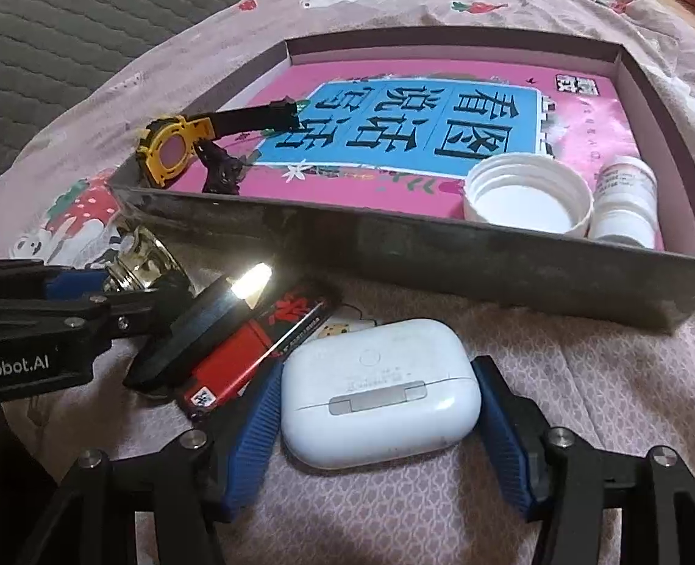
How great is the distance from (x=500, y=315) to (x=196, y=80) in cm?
40.1

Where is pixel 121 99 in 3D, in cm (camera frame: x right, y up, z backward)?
(-31.7, 24.3, -39.9)

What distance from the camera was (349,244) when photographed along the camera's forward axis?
13.5cm

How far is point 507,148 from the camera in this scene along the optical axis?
0.17m

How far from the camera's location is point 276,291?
0.15 metres

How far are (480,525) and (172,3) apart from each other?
95.9cm

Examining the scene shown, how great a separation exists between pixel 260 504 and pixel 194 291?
0.10 metres

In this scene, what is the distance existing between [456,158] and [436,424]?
0.13 metres

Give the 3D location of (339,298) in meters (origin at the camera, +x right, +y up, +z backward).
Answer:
(-0.003, -0.006, -0.151)

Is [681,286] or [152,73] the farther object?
[152,73]

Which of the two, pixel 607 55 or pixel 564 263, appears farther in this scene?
pixel 607 55

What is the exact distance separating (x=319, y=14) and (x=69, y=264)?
1.477 feet

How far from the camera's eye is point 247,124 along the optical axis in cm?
22.3

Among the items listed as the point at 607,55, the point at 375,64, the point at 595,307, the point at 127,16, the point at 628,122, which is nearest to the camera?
the point at 595,307

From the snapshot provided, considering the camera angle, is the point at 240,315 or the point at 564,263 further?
the point at 240,315

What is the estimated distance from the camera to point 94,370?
155mm

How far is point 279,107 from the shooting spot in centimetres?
21.3

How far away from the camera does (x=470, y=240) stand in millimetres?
107

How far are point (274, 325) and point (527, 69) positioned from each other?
0.25 metres

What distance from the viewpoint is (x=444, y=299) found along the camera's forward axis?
136mm

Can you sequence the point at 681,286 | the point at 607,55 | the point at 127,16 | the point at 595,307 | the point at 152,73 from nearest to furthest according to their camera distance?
the point at 681,286, the point at 595,307, the point at 607,55, the point at 152,73, the point at 127,16

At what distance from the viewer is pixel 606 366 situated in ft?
0.33

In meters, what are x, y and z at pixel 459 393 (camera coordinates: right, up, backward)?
(0.030, -0.030, -0.094)
